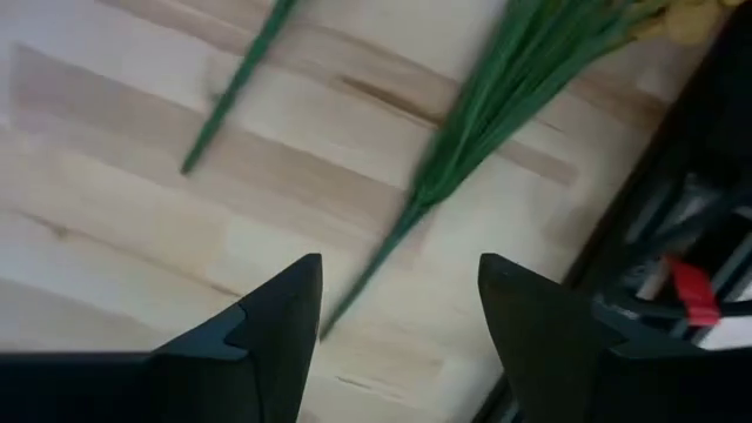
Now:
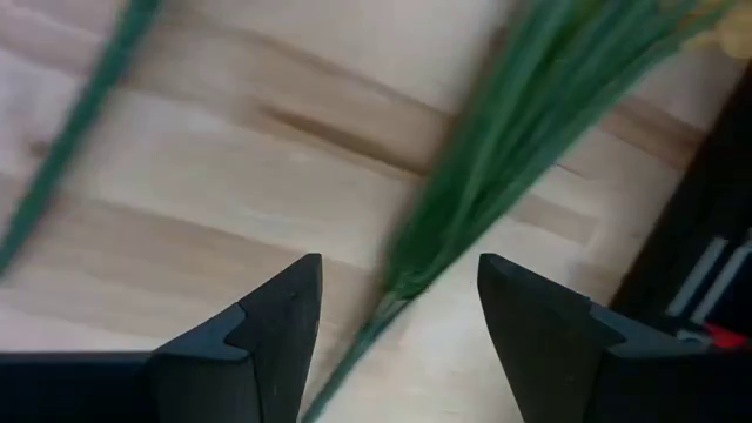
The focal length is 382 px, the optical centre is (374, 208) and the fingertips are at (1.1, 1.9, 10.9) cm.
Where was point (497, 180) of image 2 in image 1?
[488, 127]
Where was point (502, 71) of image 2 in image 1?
[493, 52]
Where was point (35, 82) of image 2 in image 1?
[216, 59]
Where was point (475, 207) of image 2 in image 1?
[472, 144]
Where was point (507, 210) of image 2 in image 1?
[497, 149]
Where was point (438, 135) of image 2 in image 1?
[452, 97]
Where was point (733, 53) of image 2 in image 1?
[682, 41]
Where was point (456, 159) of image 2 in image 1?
[461, 112]
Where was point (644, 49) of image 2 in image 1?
[592, 37]
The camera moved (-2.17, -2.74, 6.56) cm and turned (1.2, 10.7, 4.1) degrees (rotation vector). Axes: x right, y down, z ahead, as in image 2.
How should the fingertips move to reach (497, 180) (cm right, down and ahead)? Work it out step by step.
Match in image 1: (488, 127)
Lens distortion: small
Without the rotation = (488, 127) rotated by (-1.2, -10.7, -4.1) degrees = (408, 133)
Parallax in x = 408 − 497 = -89 px
Pixels from centre = 408 − 374 = 34 px
Depth = (focal length × move right − pixels from centre × move ahead) / parallax = (382 × (-2.17) − 34 × 6.56) / (-89) = (-828.94 − 223.04) / (-89) = -1051.98 / (-89) = 11.8 cm
Right of the camera = (x − centre x) × depth / focal length = (497 − 374) × 11.8 / 382 = 3.8 cm
Down from the camera = (y − centre y) × depth / focal length = (180 − 208) × 11.8 / 382 = -0.9 cm
From the fingertips = (right, down, depth) − fingertips = (3.8, -0.9, 11.8) − (1.1, 1.9, 10.9) = (2.7, -2.8, 0.9) cm
Is that point where the fingertips would close? no
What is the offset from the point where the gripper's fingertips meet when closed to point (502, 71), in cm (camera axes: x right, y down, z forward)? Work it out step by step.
Match in image 1: (493, 52)
Lens distortion: small
Without the rotation = (493, 52) rotated by (-1.2, -10.7, -4.1) degrees = (407, 61)
Parallax in x = 407 − 502 = -95 px
Pixels from centre = 407 − 374 = 33 px
Depth = (focal length × move right − pixels from centre × move ahead) / parallax = (382 × (-2.17) − 33 × 6.56) / (-95) = (-828.94 − 216.48) / (-95) = -1045.42 / (-95) = 11.0 cm
Right of the camera = (x − centre x) × depth / focal length = (502 − 374) × 11.0 / 382 = 3.7 cm
Down from the camera = (y − centre y) × depth / focal length = (71 − 208) × 11.0 / 382 = -3.9 cm
From the fingertips = (right, down, depth) − fingertips = (3.7, -3.9, 11.0) − (1.1, 1.9, 10.9) = (2.6, -5.8, 0.1) cm
Is that point where the fingertips would close? no
